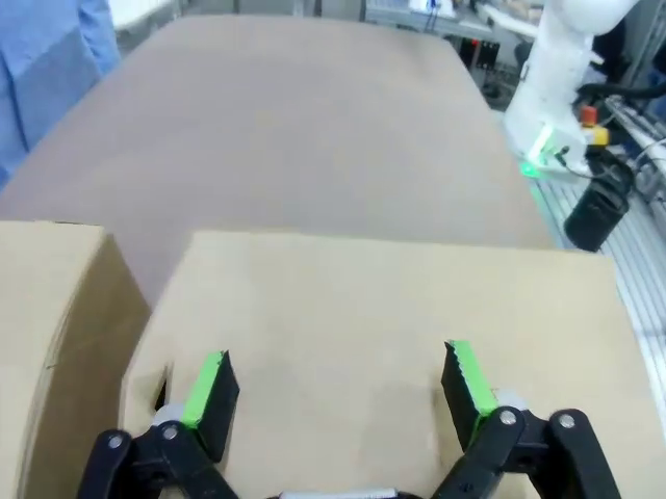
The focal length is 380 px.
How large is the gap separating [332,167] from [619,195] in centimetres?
48.3

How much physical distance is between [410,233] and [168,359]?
0.223 m

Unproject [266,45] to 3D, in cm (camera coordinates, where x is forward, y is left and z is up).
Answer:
(54.7, 10.8, 34.4)

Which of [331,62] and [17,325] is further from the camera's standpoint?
[331,62]

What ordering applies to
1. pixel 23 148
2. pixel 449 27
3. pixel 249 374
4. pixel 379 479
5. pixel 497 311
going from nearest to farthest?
pixel 379 479, pixel 249 374, pixel 497 311, pixel 23 148, pixel 449 27

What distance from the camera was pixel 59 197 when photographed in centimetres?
29.7

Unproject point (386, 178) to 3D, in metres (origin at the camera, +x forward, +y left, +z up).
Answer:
(0.350, -0.051, 0.073)

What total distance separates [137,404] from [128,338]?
9.2cm

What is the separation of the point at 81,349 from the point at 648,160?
1028mm

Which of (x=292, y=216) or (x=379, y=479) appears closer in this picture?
(x=379, y=479)

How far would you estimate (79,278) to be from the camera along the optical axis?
0.489 feet

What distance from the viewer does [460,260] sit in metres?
0.184

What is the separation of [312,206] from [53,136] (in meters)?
0.348

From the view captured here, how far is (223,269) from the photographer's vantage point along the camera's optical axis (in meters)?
0.168

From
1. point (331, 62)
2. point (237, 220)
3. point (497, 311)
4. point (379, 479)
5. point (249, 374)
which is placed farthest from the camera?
point (331, 62)

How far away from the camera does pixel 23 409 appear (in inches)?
4.15

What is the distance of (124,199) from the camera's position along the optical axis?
30.2 cm

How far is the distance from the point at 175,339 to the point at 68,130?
39.5cm

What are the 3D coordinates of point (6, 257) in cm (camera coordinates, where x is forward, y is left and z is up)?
(14.7, 17.4, -0.1)

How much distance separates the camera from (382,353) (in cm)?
15.0

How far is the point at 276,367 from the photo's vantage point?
14.3 cm

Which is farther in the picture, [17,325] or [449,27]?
[449,27]

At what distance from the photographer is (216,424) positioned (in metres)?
0.107
